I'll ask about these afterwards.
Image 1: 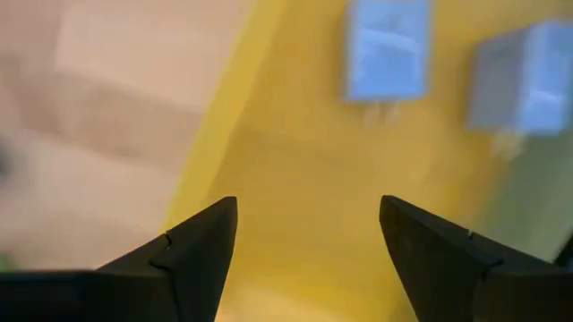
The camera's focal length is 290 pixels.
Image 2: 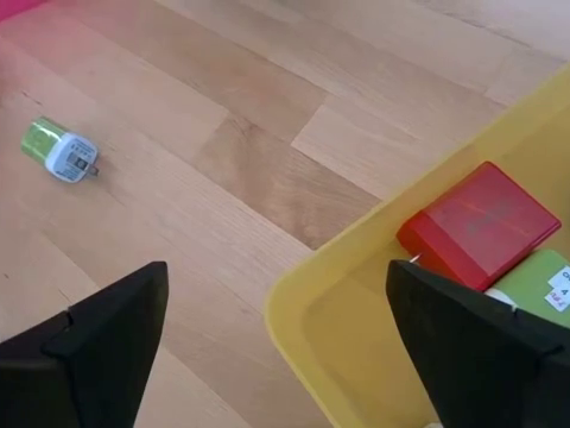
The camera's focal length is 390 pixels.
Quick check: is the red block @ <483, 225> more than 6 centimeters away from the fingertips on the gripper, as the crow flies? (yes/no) yes
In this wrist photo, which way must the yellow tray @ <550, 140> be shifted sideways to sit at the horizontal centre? left
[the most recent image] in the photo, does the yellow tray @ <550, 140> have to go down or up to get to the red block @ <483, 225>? down
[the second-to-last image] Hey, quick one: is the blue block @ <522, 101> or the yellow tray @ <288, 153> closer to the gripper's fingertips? yellow tray
